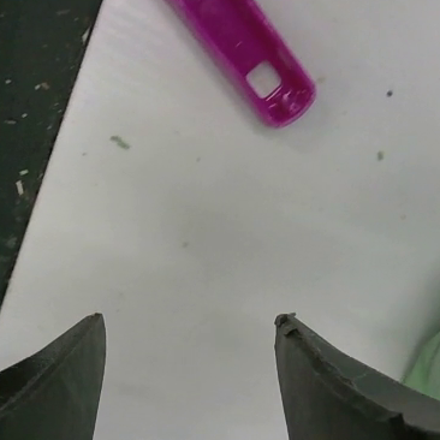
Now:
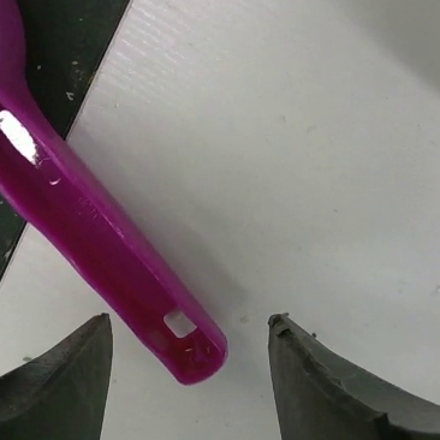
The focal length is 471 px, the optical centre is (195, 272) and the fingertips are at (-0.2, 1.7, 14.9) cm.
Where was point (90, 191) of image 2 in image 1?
out of view
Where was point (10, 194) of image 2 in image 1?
out of view
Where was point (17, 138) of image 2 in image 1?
out of view
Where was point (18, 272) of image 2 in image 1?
[95, 57]
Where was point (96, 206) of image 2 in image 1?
out of view
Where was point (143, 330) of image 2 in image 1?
[232, 76]
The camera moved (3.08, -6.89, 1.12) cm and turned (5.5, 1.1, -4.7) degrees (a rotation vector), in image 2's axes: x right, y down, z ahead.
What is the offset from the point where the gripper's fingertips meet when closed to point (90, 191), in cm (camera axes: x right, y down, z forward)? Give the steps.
In image 1: out of view, so can't triangulate
Depth ≈ 14.5 cm
Right of the camera = (x − centre x) × depth / focal length = (90 − 195) × 14.5 / 471 = -3.2 cm
Down from the camera = (y − centre y) × depth / focal length = (191 − 272) × 14.5 / 471 = -2.5 cm
From the fingertips = (right, down, depth) − fingertips = (-3.2, -2.5, 14.5) − (-0.2, 1.7, 14.9) = (-3.0, -4.2, -0.4) cm
Between the fingers? no
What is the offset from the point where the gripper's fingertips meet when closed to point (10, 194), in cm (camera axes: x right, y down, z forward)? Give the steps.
In image 1: out of view, so can't triangulate
Depth ≈ 13.9 cm
Right of the camera = (x − centre x) × depth / focal length = (10 − 195) × 13.9 / 471 = -5.5 cm
Down from the camera = (y − centre y) × depth / focal length = (194 − 272) × 13.9 / 471 = -2.3 cm
From the fingertips = (right, down, depth) − fingertips = (-5.5, -2.3, 13.9) − (-0.2, 1.7, 14.9) = (-5.3, -4.0, -1.0) cm
Between the fingers? no
